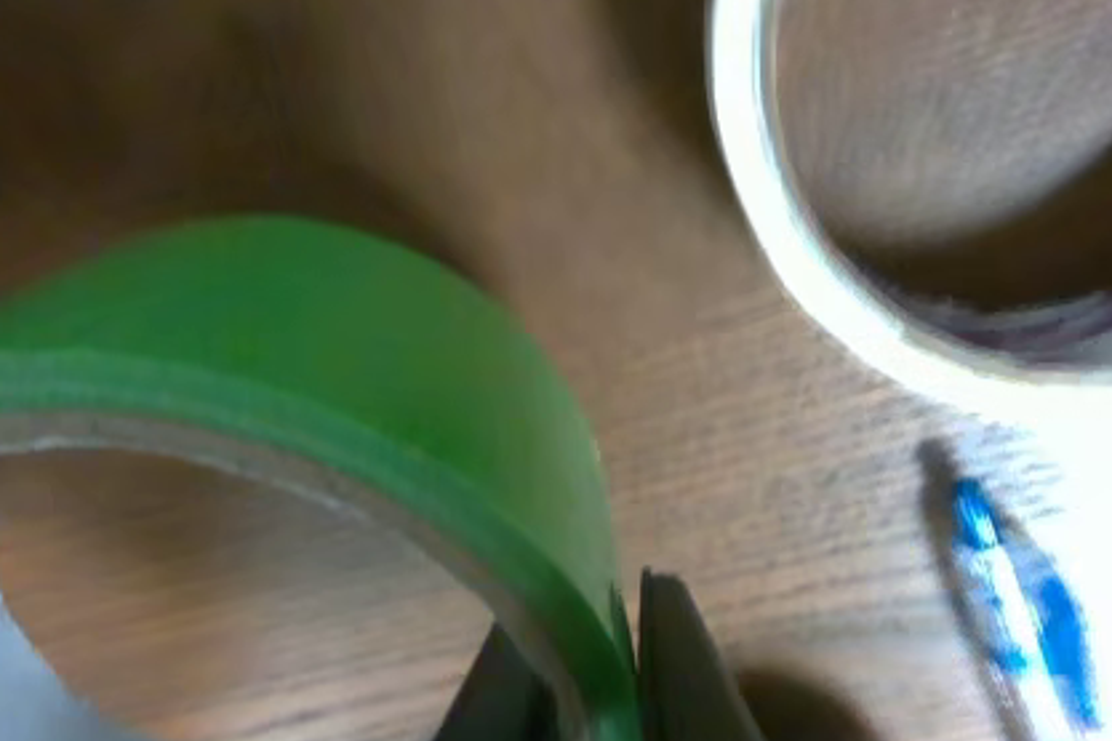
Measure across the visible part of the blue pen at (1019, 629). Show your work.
Physical size ≈ 1.6 cm
Endpoints: (983, 643), (1075, 610)
Size in pixels = √((1075 - 983)² + (643 - 610)²) = 98 px
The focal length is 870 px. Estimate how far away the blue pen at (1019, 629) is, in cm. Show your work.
Distance = focal length · physical size / size in pixels = 870 · 1.6 / 98 = 14.2 cm
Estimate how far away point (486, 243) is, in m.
0.131
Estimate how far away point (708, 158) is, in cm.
12.5
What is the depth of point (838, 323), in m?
0.105
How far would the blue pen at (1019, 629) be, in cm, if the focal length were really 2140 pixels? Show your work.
Distance = focal length · physical size / size in pixels = 2140 · 1.6 / 98 = 34.9 cm
